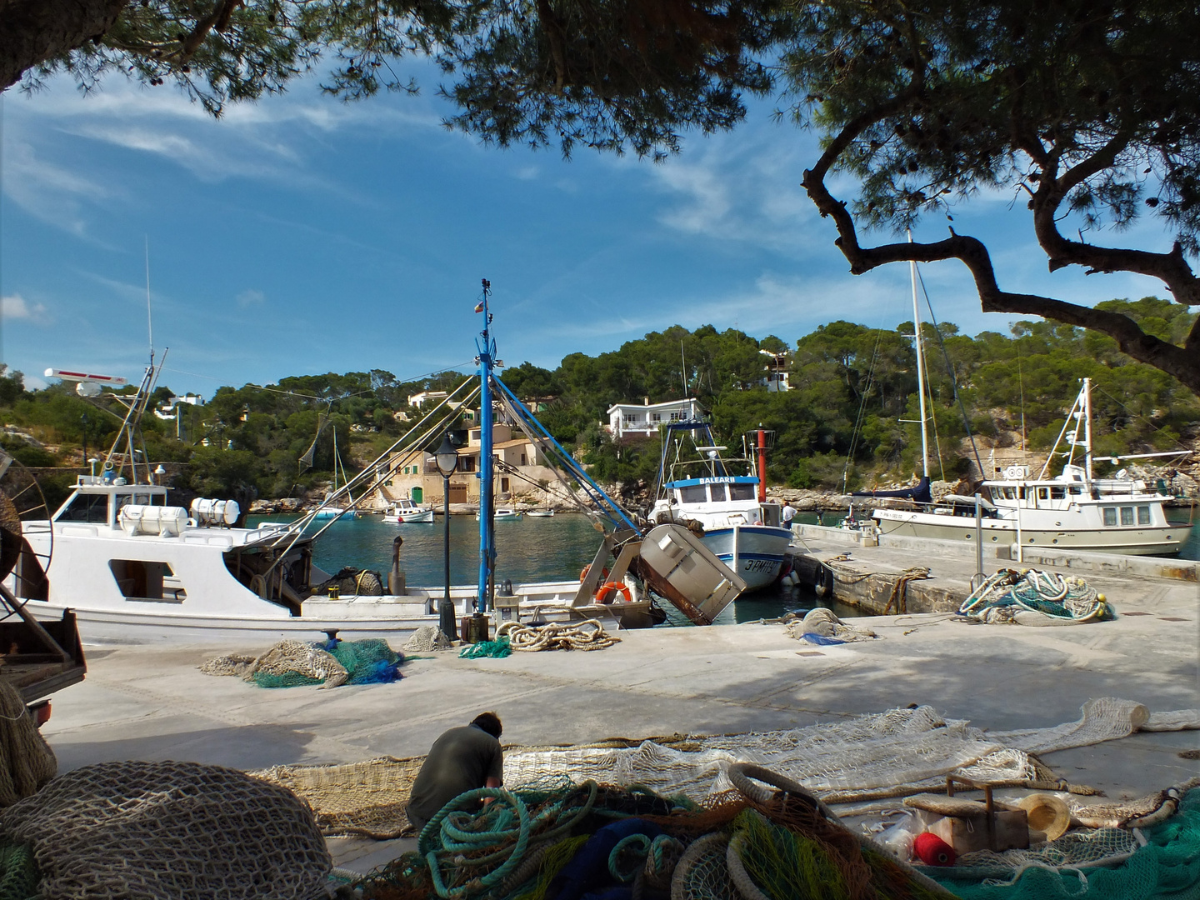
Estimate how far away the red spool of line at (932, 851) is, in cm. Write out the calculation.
Opposite edges: (915, 838), (953, 864)
Actual span ≈ 19.1 cm
Apparent span = √((953 − 915)² + (864 − 838)²) = 46 px
Focal length ≈ 740 px
Distance = focal length × actual span ÷ apparent span = 740 × 19.1 ÷ 46 = 307.3 cm
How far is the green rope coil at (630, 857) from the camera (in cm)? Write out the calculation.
Opposite edges: (645, 834), (612, 877)
Actual span ≈ 18.6 cm
Apparent span = √((645 − 612)² + (877 − 834)²) = 54 px
Distance = focal length × actual span ÷ apparent span = 740 × 18.6 ÷ 54 = 254.9 cm
